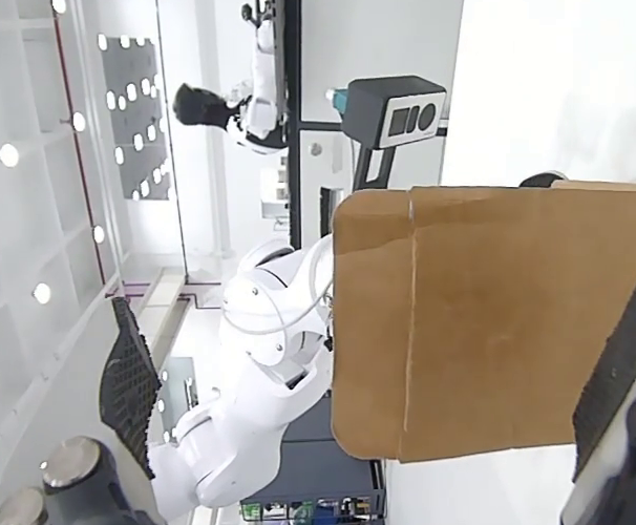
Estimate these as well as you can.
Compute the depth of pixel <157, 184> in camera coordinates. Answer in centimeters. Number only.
711.3
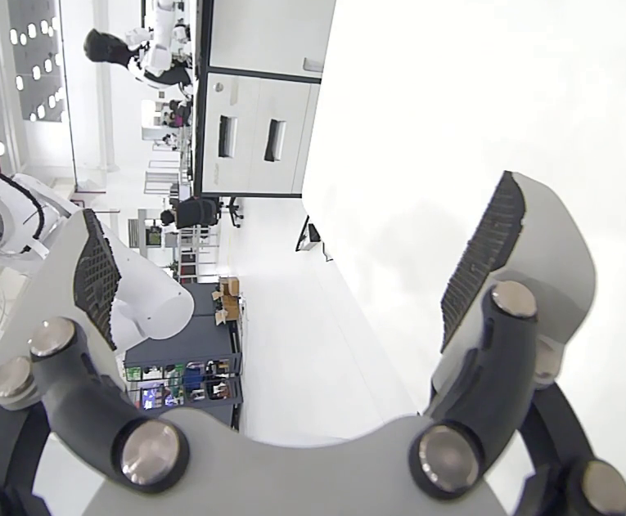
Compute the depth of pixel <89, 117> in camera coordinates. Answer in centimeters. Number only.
604.1
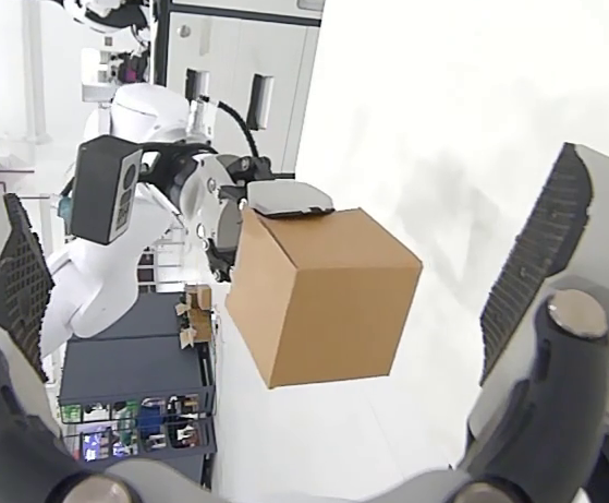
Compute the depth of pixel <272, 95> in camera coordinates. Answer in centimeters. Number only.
105.4
